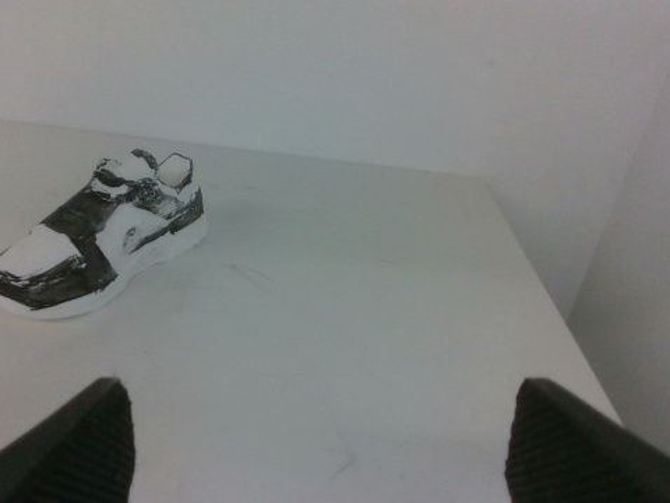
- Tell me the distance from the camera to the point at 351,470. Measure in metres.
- Around 0.312 meters
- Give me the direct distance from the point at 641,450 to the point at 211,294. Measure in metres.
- Around 0.351 meters
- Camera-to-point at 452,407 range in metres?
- Around 0.363 meters
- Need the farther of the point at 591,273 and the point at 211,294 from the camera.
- The point at 591,273
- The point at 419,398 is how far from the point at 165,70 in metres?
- Around 0.404 meters
